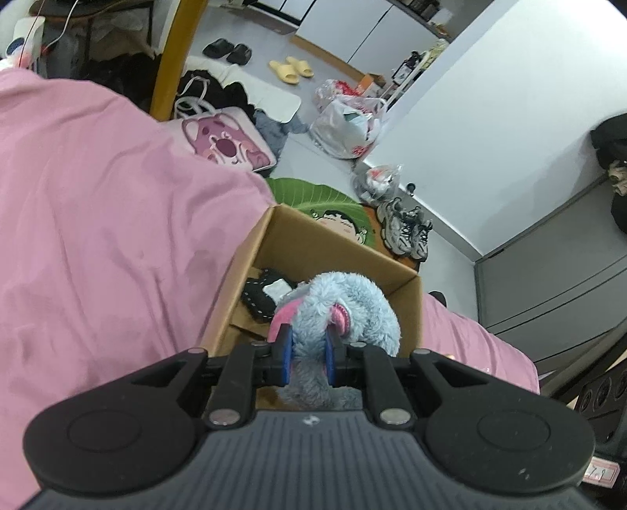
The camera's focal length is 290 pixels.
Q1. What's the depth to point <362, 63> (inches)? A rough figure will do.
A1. The depth is 73 inches.

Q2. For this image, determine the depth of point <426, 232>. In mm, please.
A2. It's roughly 1187 millimetres from the lens.

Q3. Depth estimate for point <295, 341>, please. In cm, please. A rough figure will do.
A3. Depth: 14 centimetres.

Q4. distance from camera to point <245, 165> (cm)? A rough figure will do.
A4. Its depth is about 88 centimetres.

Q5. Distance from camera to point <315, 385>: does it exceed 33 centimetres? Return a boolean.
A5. false

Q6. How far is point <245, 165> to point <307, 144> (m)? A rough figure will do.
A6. It's about 0.44 metres.

